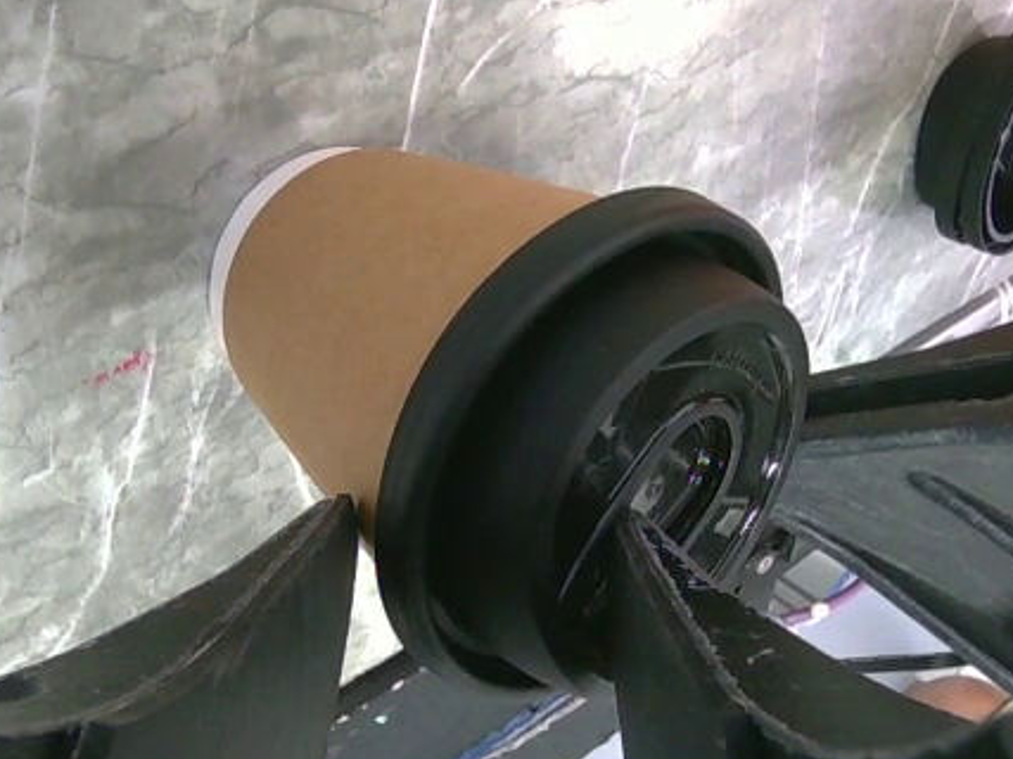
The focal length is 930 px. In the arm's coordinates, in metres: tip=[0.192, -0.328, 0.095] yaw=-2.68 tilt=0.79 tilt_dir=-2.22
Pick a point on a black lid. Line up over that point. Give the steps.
Black lid: pixel (1009, 110)
Where the gripper would land: (477, 524)
Offset right in the picture ≈ 0.288 m
Offset up in the picture ≈ 0.012 m
Picture right, in the arm's axes = (cos(yaw), sin(yaw)) = (cos(-2.68), sin(-2.68)) = (-0.895, -0.445)
Picture up, in the arm's axes = (-sin(yaw), cos(yaw)) = (0.445, -0.895)
Move = offset right × picture right + offset up × picture up = 0.288 × (-0.895, -0.445) + 0.012 × (0.445, -0.895) = (-0.252, -0.139) m
Target = tip + move = (0.192, -0.328) + (-0.252, -0.139) = (-0.060, -0.467) m
Distance to move = √((-0.252)² + (-0.139)²) = 0.288 m
Lined up to begin with (within 0.02 m)? 0.288 ≥ 0.02, so no
